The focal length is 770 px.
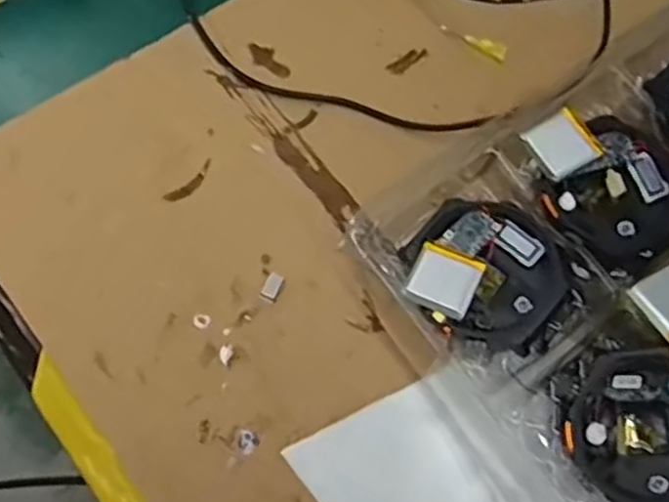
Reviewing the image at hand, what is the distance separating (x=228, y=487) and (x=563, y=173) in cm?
15.8

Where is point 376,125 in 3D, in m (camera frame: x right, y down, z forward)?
(0.017, -0.052, 0.318)

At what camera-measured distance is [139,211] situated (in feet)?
0.99

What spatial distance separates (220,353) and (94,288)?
5.5 centimetres

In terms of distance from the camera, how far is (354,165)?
310mm

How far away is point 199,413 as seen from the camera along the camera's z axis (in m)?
0.27

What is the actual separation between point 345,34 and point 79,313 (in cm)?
15.9

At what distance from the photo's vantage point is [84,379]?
0.28 m

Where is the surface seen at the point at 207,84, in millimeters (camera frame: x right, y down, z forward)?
(-52, -69, 323)

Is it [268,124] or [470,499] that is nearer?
[470,499]

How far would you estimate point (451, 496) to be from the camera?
10.24 inches

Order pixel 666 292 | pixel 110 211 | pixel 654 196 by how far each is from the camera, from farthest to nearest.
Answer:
pixel 110 211 → pixel 654 196 → pixel 666 292

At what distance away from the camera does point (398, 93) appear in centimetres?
32.4

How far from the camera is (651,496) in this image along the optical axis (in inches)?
9.09

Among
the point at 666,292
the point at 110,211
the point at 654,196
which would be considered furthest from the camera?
the point at 110,211

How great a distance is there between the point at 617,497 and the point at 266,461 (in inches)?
4.59

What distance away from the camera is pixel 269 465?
0.27 metres

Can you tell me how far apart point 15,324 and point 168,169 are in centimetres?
8.1

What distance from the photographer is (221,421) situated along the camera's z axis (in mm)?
272

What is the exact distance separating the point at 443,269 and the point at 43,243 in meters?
0.15

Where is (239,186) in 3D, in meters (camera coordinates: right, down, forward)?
(-0.037, -0.026, 0.307)

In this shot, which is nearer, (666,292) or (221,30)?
(666,292)
